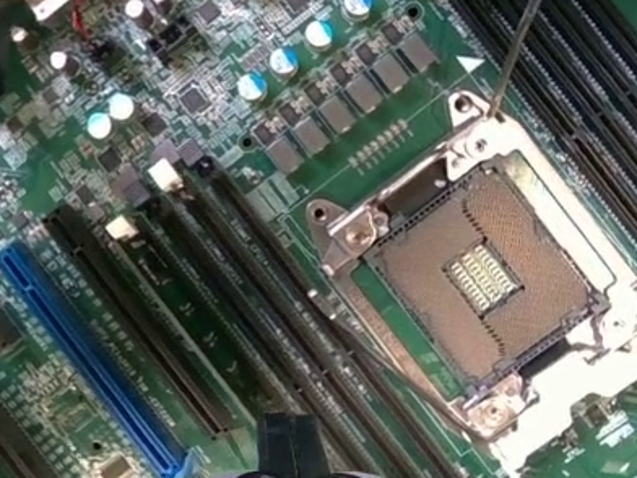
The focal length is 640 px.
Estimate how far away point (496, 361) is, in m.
0.202
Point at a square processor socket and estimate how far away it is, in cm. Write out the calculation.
Position in the image: (481, 273)
Opposite edges: (390, 353), (590, 206)
Span in the image = sqrt((590 - 390)^2 + (353 - 206)^2) = 248 px
True span ≈ 7.8 cm
Distance from the camera = focal length * true span / span in the image = 640 * 7.8 / 248 = 20.1 cm
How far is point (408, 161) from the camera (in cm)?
20.4
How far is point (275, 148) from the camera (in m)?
0.200
